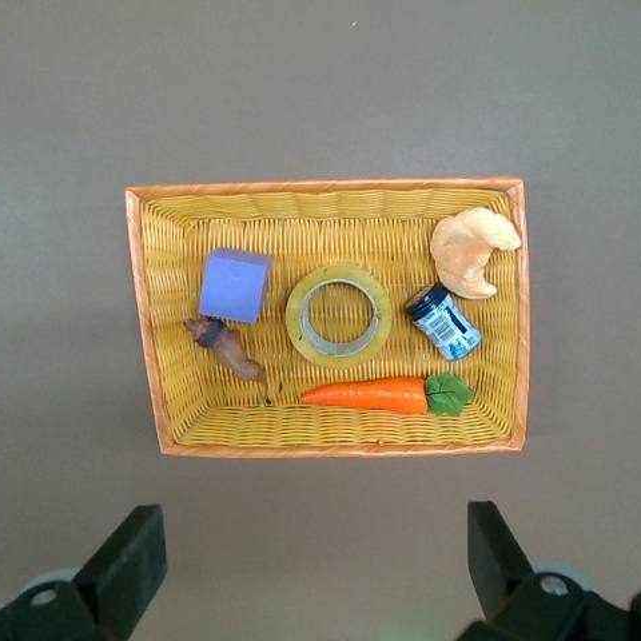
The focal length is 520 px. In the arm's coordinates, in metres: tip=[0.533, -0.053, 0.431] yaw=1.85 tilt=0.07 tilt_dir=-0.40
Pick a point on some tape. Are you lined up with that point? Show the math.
Tape: at (338, 315)
Going straight down, the gripper lands at: (354, 310)
Gap right in the image: about -0.018 m
Gap up in the image: about -0.005 m
Image right, in the arm's axes = (cos(yaw), sin(yaw)) = (cos(1.85), sin(1.85)) = (-0.276, 0.961)
Image up, in the arm's axes = (-sin(yaw), cos(yaw)) = (-0.961, -0.276)
Move = gap right * image right + gap up * image up = -0.018 * (-0.276, 0.961) + (-0.005) * (-0.961, -0.276) = (0.010, -0.016) m
Target = tip + move = (0.533, -0.053) + (0.010, -0.016) = (0.543, -0.069) m
Length of the move = sqrt(0.010^2 + (-0.016)^2) = 0.019 m
Lined up (within 0.02 m)? 0.019 < 0.02, so yes
